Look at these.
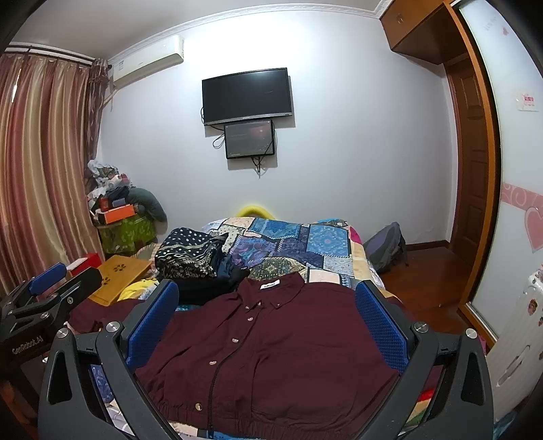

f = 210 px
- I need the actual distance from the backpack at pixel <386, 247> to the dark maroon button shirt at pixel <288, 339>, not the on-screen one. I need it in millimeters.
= 1493
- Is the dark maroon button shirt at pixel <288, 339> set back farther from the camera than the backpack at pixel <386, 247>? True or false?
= false
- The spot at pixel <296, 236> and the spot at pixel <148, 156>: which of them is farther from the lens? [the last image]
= spot at pixel <148, 156>
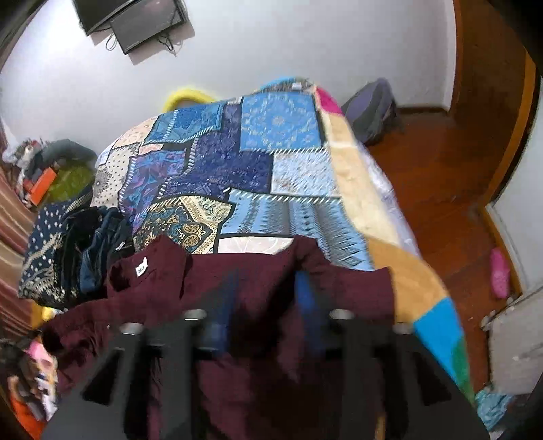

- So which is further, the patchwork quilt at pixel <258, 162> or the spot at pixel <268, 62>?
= spot at pixel <268, 62>
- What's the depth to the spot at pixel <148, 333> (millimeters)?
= 63
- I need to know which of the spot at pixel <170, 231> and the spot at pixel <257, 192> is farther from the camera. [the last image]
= spot at pixel <257, 192>
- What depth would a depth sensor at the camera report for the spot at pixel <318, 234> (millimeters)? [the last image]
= 251
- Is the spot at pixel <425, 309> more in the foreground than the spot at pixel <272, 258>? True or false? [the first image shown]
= false
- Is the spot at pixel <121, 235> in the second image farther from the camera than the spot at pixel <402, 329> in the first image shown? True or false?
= true
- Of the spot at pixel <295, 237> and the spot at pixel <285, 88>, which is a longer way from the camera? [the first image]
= spot at pixel <285, 88>
